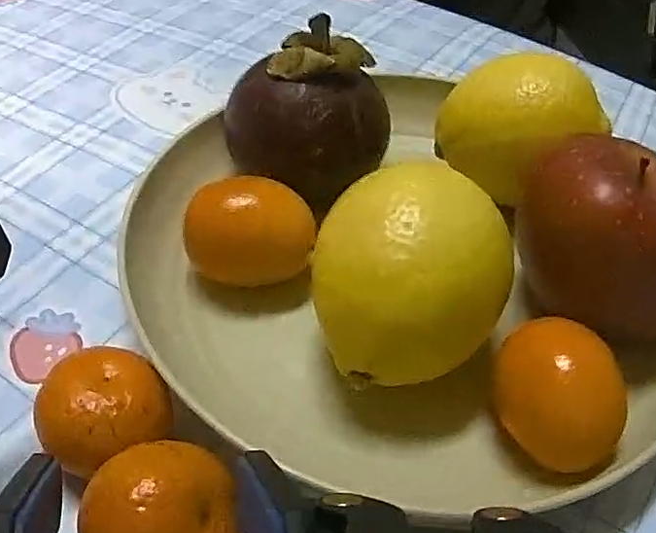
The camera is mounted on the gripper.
camera proximity the point at (487, 487) vs the point at (267, 515) ... point at (267, 515)
the point at (649, 164) distance to camera (mm) ... 205
the point at (560, 208) depth from viewpoint (mm) ... 201
camera-to-point at (478, 223) distance (mm) ... 189
sensor-to-point at (591, 259) distance (mm) ... 196
the point at (569, 110) camera depth (mm) ... 237
